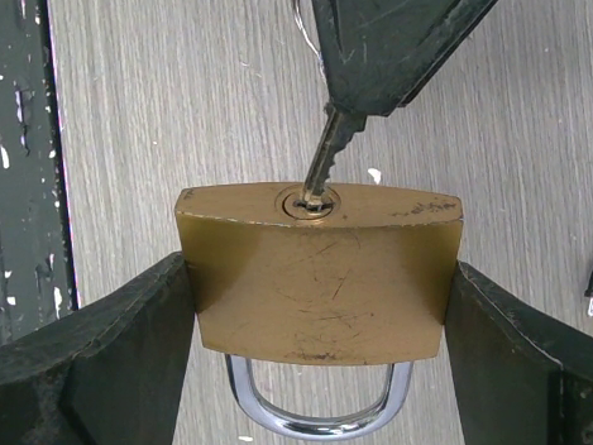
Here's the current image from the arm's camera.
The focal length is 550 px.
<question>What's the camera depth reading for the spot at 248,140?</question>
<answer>Approximately 339 mm.</answer>
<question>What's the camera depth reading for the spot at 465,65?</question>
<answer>Approximately 330 mm.</answer>
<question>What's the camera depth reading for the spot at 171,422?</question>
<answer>Approximately 130 mm.</answer>
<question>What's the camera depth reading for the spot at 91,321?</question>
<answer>Approximately 100 mm.</answer>
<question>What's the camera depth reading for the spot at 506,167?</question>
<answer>Approximately 333 mm.</answer>
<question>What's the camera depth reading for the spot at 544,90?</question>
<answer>Approximately 328 mm.</answer>
